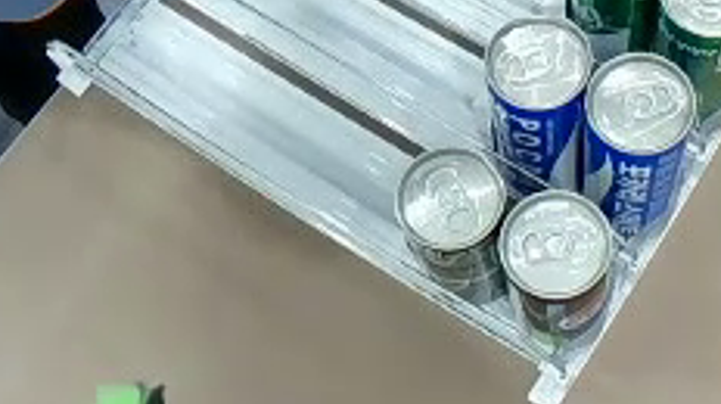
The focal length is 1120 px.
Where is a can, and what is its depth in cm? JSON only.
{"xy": [638, 97], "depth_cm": 51.5}
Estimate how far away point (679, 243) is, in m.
0.627
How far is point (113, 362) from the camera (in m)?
0.620
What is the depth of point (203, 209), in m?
0.660
